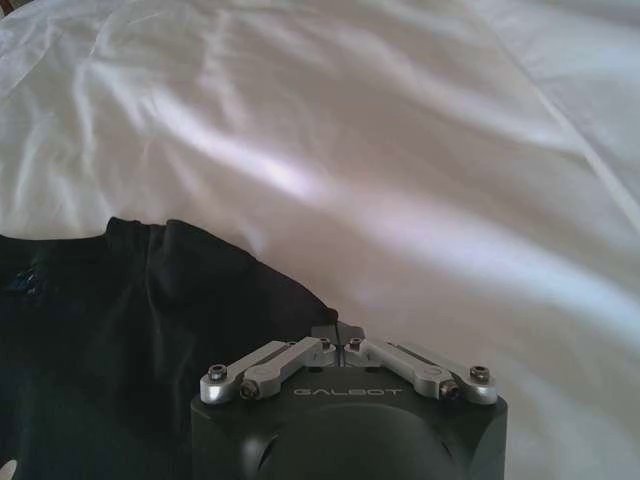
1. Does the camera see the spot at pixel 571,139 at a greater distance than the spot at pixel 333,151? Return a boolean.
False
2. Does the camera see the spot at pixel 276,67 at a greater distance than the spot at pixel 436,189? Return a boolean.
True
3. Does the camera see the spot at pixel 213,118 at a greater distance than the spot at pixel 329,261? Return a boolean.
True
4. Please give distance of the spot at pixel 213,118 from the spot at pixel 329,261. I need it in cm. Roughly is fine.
24
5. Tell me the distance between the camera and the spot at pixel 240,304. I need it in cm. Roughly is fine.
27
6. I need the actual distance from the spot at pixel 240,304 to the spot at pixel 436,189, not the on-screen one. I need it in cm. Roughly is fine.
16
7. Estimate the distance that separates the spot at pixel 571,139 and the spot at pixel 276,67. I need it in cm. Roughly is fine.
32
